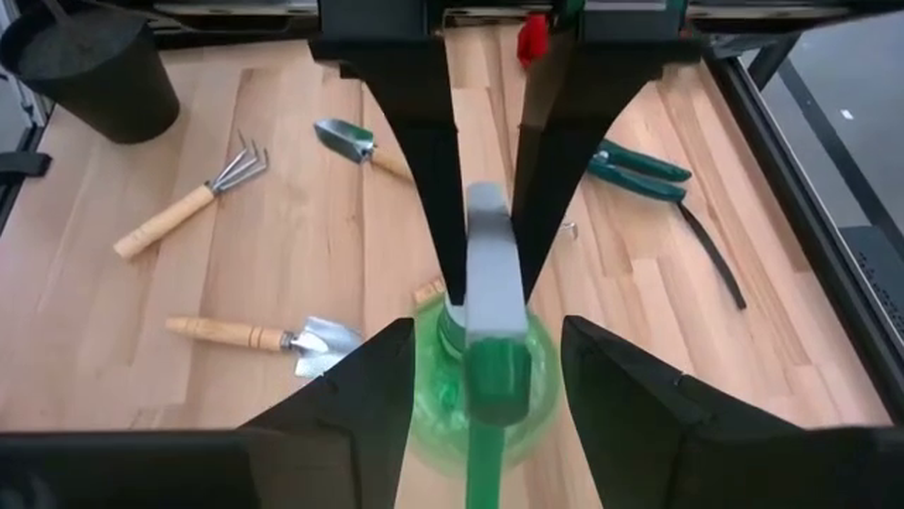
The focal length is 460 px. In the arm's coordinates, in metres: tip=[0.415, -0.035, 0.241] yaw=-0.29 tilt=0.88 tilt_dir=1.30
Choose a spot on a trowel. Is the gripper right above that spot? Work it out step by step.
Trowel: pixel (325, 341)
Going straight down, the gripper lands at: (491, 335)
Error right in the picture ≈ -0.110 m
Error up in the picture ≈ 0.082 m
Picture right, in the arm's axes = (cos(yaw), sin(yaw)) = (cos(-0.29), sin(-0.29)) = (0.958, -0.286)
Picture up, in the arm's axes = (-sin(yaw), cos(yaw)) = (0.286, 0.958)
Move = error right × picture right + error up × picture up = -0.110 × (0.958, -0.286) + 0.082 × (0.286, 0.958) = (-0.082, 0.110) m
Goal = tip + move = (0.415, -0.035) + (-0.082, 0.110) = (0.333, 0.075) m
Distance to move = √((-0.082)² + 0.110²) = 0.137 m
Lined up (within 0.02 m)? 0.137 ≥ 0.02, so no
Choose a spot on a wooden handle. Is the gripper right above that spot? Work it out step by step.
Wooden handle: pixel (167, 219)
Going straight down, the gripper lands at: (491, 335)
Error right in the picture ≈ -0.266 m
Error up in the picture ≈ 0.192 m
Picture right, in the arm's axes = (cos(yaw), sin(yaw)) = (cos(-0.29), sin(-0.29)) = (0.958, -0.286)
Picture up, in the arm's axes = (-sin(yaw), cos(yaw)) = (0.286, 0.958)
Move = error right × picture right + error up × picture up = -0.266 × (0.958, -0.286) + 0.192 × (0.286, 0.958) = (-0.200, 0.260) m
Goal = tip + move = (0.415, -0.035) + (-0.200, 0.260) = (0.215, 0.225) m
Distance to move = √((-0.200)² + 0.260²) = 0.328 m
Lined up (within 0.02 m)? 0.328 ≥ 0.02, so no
